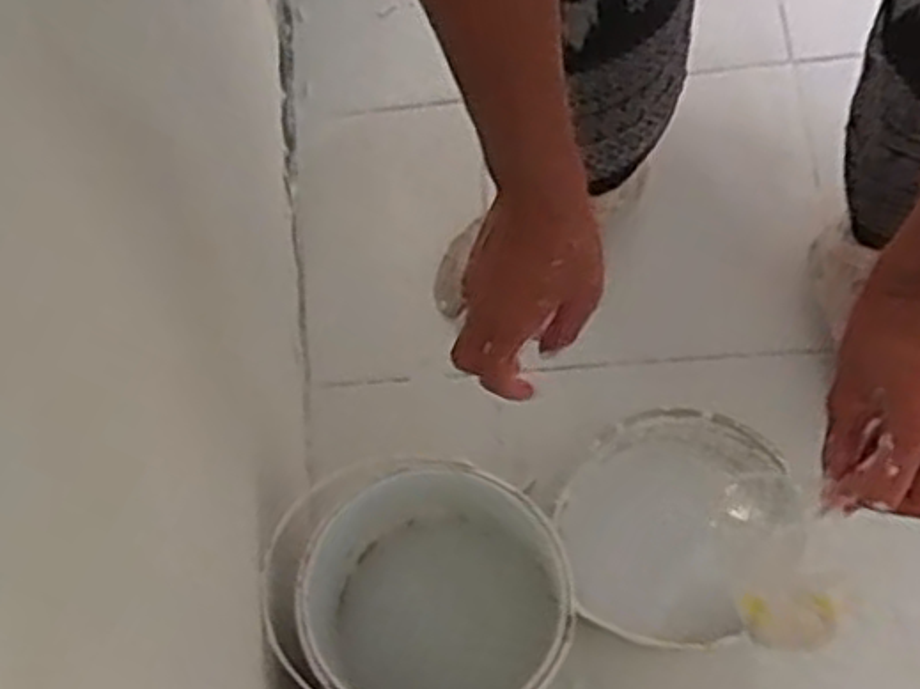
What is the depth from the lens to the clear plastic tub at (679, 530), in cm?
80.2
